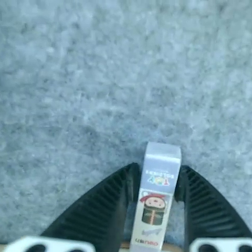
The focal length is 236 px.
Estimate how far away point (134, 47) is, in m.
0.099
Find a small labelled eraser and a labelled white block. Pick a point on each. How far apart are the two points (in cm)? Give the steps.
Small labelled eraser: at (155, 210), depth ≈ 10.7 cm
Labelled white block: at (159, 158), depth ≈ 9.8 cm
Gap across the image ≈ 2.5 cm
Depth gap = 10.7 - 9.8 = 0.9 cm
Straight-line distance = √(gap across the image² + depth gap²) = √(2.5² + 0.9²) = 2.7 cm
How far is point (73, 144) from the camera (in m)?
0.115
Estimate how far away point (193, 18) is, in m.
0.095
